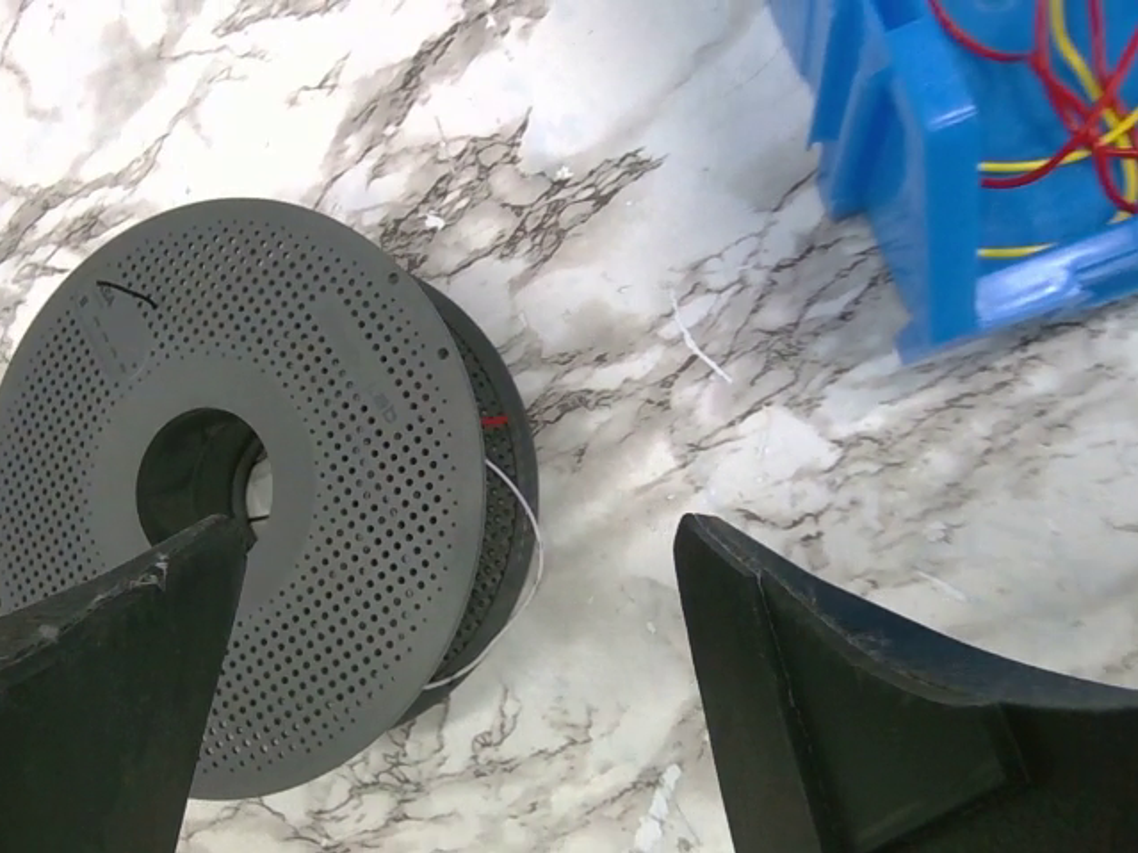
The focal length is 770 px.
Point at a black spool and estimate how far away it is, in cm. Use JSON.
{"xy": [239, 339], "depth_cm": 25.4}
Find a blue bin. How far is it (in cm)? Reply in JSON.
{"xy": [925, 111], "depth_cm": 15.8}
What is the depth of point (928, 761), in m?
0.065
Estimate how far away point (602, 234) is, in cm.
29.2
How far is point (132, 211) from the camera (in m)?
0.360
